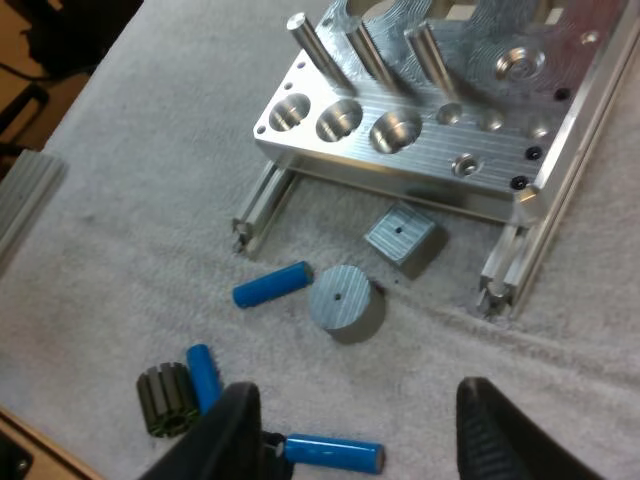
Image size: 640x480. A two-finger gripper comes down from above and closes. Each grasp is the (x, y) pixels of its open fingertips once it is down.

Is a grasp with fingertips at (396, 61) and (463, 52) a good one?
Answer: Yes

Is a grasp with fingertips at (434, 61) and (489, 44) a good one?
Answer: No

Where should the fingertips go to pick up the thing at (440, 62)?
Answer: [[417, 77], [439, 40]]

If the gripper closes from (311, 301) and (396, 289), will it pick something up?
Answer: Yes

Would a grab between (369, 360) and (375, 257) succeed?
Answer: No

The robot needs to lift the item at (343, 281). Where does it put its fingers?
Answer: [[317, 344], [384, 273]]

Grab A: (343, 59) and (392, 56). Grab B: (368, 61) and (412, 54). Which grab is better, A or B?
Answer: A

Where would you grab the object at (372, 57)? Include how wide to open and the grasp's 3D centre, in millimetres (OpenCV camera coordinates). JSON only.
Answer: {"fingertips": [[347, 63], [391, 48]], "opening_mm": 36, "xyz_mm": [32, -148, 466]}

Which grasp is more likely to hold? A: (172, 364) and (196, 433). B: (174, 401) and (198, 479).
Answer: A

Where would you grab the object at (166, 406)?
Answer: [[177, 353], [188, 449]]

